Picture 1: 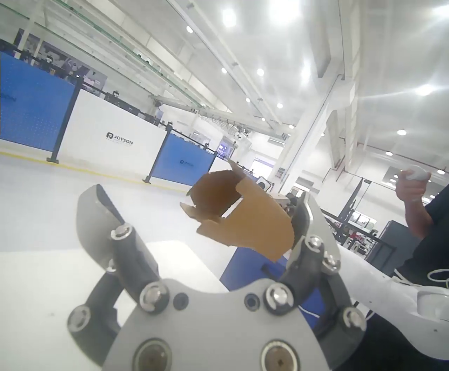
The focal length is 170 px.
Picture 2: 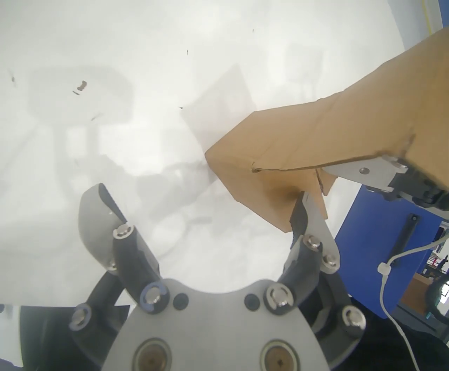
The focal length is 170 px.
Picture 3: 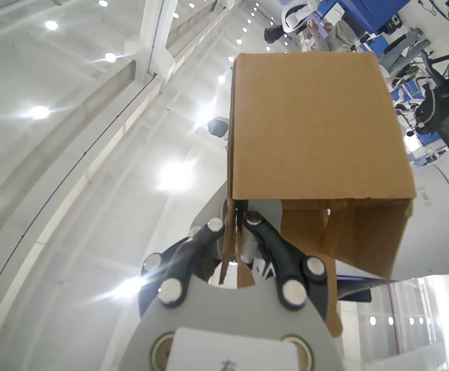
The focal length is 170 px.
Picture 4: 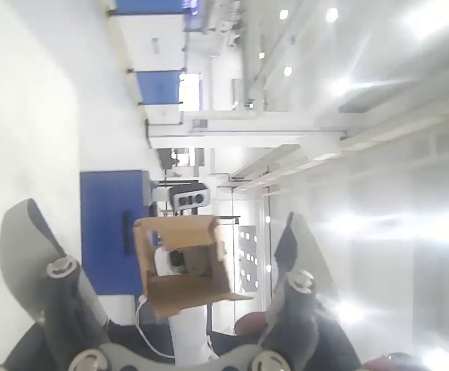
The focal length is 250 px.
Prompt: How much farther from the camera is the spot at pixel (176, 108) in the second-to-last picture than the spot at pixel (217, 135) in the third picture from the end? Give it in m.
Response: 4.64 m

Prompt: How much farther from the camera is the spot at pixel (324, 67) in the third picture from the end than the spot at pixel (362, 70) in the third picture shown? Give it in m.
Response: 0.12 m

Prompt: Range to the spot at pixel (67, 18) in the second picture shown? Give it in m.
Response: About 0.10 m

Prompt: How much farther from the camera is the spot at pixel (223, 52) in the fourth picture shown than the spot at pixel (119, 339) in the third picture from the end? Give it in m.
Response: 7.08 m

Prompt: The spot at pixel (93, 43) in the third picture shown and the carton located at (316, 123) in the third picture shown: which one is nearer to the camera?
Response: The carton located at (316, 123) in the third picture shown

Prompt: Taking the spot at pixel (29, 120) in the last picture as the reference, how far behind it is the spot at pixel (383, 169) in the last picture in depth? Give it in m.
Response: About 5.45 m

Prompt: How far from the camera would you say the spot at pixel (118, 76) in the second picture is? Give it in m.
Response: About 0.13 m

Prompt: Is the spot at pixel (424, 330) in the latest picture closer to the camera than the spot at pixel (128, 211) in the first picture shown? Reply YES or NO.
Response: NO

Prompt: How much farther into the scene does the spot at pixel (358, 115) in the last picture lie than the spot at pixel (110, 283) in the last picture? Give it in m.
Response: About 5.66 m

